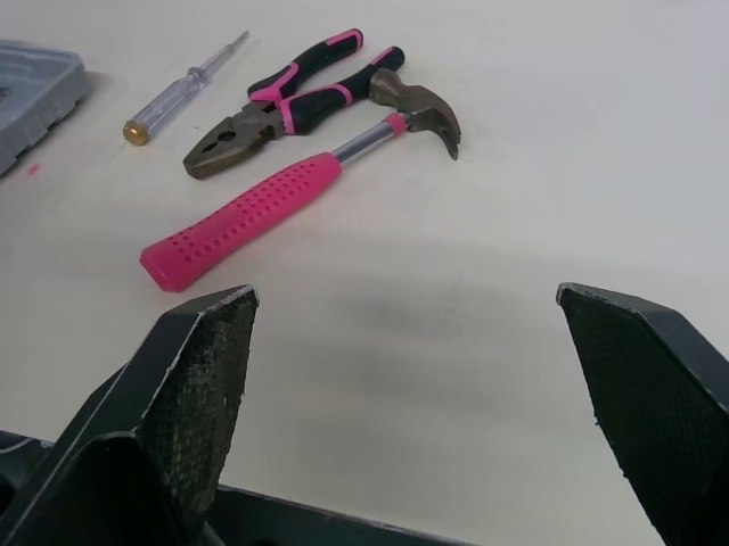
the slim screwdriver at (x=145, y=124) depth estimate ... 25 centimetres.
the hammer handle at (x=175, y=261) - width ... 2 centimetres.
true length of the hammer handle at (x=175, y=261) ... 10 centimetres.
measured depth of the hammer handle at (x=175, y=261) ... 18 centimetres.
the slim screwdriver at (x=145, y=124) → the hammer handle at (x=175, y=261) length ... 11 centimetres.
